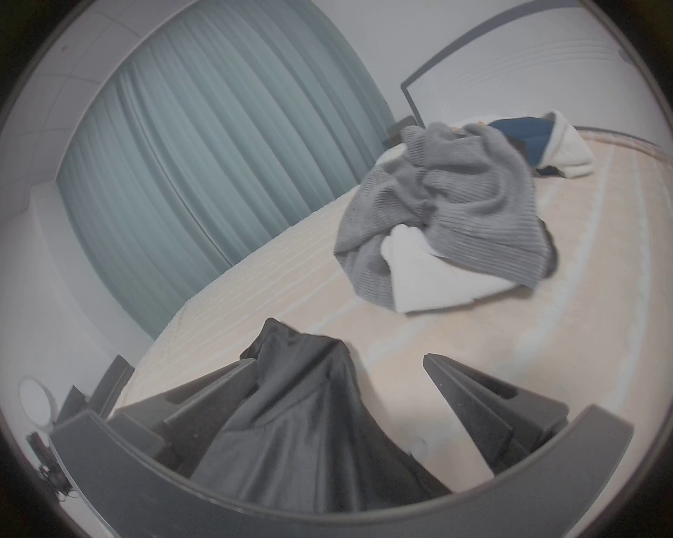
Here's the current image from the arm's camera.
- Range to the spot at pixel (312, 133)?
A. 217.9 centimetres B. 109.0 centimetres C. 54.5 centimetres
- B
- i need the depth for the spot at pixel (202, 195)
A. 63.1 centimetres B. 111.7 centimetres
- B
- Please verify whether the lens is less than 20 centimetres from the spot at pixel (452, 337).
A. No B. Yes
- B
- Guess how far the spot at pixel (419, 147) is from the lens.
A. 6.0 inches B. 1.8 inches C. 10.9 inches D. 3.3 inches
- A
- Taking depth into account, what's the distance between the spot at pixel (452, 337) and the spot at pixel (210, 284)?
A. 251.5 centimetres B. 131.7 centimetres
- B
